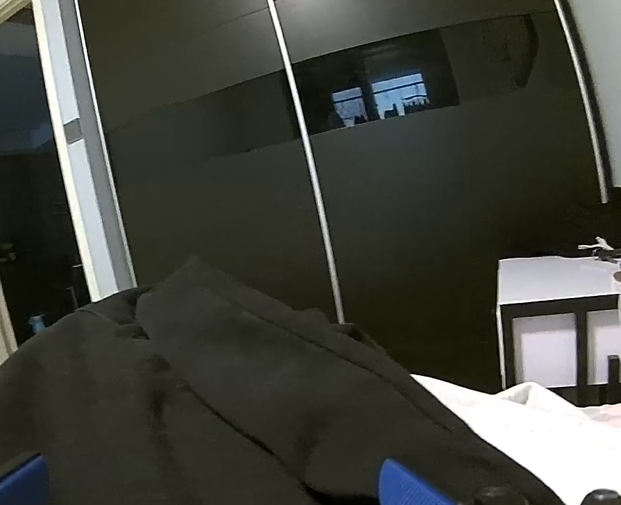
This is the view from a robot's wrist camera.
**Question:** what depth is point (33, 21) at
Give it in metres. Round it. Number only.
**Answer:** 2.1

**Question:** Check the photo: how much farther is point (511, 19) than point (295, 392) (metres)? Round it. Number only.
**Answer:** 1.1

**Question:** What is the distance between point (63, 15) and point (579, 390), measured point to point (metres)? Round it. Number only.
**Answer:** 2.2

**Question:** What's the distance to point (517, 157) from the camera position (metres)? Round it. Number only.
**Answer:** 1.5

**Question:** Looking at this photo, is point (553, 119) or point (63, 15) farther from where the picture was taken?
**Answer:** point (63, 15)

